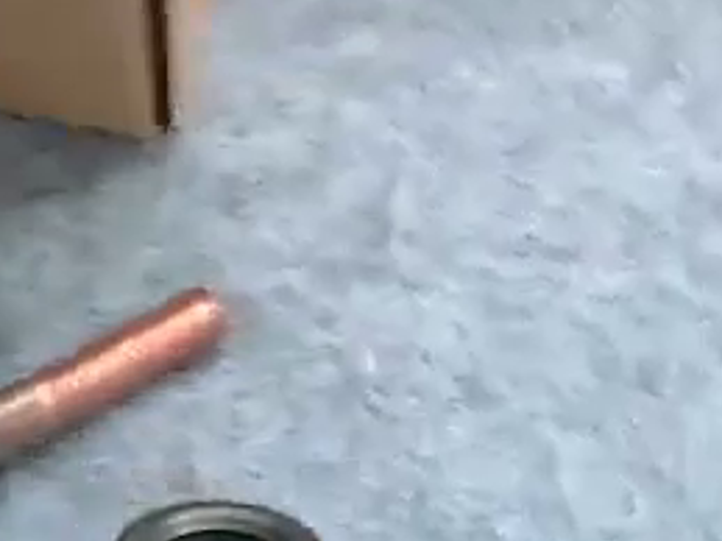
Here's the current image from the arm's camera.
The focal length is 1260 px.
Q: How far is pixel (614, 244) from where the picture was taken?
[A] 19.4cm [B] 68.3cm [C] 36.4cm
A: [A] 19.4cm
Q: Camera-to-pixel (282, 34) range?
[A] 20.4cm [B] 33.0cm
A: [A] 20.4cm
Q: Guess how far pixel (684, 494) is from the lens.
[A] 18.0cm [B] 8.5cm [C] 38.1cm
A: [A] 18.0cm
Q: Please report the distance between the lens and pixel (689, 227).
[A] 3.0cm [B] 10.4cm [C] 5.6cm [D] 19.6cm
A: [D] 19.6cm
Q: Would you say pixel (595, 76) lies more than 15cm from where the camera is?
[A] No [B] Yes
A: [B] Yes
